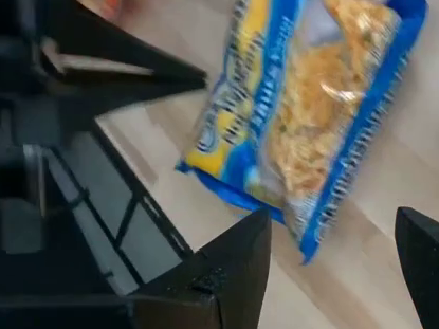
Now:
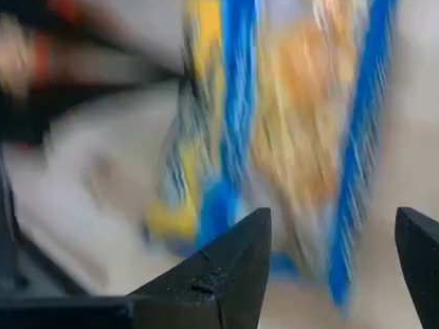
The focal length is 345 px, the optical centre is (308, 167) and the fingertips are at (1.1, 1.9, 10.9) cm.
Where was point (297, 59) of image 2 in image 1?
[317, 79]
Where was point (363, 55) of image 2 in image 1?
[374, 88]
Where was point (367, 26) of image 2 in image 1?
[380, 63]
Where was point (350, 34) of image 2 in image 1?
[363, 68]
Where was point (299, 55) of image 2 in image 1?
[319, 76]
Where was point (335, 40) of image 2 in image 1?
[350, 70]
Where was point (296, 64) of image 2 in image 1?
[315, 83]
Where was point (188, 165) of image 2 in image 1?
[223, 126]
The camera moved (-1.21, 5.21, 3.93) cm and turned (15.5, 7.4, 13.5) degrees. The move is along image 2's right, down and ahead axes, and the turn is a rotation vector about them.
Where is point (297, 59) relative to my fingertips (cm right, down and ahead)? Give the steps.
Same point in image 1: (317, 79)
Lens distortion: small
Corrected for the turn = (317, 79) rotated by (-15.5, -7.4, -13.5) degrees = (263, 179)
Shift in y = 179 - 59 = 120 px
Pixels from centre = 179 - 167 = 12 px
Depth = (focal length × move down - pixels from centre × move ahead) / shift = (345 × 5.21 - 12 × 3.93) / 120 = (1797.45 - 47.16) / 120 = 1750.29 / 120 = 14.6 cm
Right of the camera = (x - centre x) × depth / focal length = (297 - 308) × 14.6 / 345 = -0.5 cm
Down from the camera = (y - centre y) × depth / focal length = (59 - 167) × 14.6 / 345 = -4.6 cm
Offset = (right, down, depth) - fingertips = (-0.5, -4.6, 14.6) - (1.1, 1.9, 10.9) = (-1.6, -6.5, 3.7) cm
Is that point where the fingertips would close? no
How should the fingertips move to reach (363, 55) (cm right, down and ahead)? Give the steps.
Same point in image 1: (374, 88)
Lens distortion: small
Corrected for the turn = (374, 88) rotated by (-15.5, -7.4, -13.5) degrees = (319, 175)
Shift in y = 175 - 55 = 120 px
Pixels from centre = 175 - 167 = 8 px
Depth = (focal length × move down - pixels from centre × move ahead) / shift = (345 × 5.21 - 8 × 3.93) / 120 = (1797.45 - 31.44) / 120 = 1766.01 / 120 = 14.7 cm
Right of the camera = (x - centre x) × depth / focal length = (363 - 308) × 14.7 / 345 = 2.3 cm
Down from the camera = (y - centre y) × depth / focal length = (55 - 167) × 14.7 / 345 = -4.8 cm
Offset = (right, down, depth) - fingertips = (2.3, -4.8, 14.7) - (1.1, 1.9, 10.9) = (1.2, -6.7, 3.8) cm
Is that point where the fingertips would close? no
